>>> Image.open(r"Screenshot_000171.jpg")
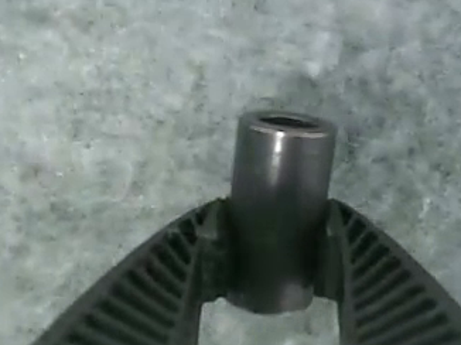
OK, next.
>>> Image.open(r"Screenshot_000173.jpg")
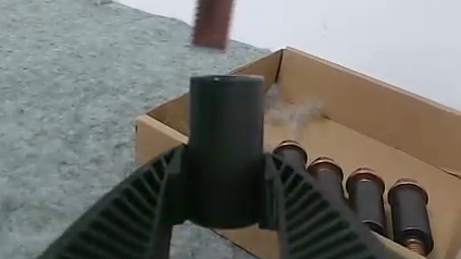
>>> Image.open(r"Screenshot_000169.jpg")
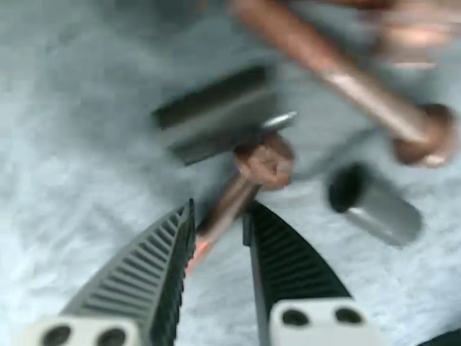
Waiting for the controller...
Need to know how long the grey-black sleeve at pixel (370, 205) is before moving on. About 0.043 m.
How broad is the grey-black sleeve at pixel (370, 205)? It measures about 0.020 m.
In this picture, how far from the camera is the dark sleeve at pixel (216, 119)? It's about 0.100 m away.
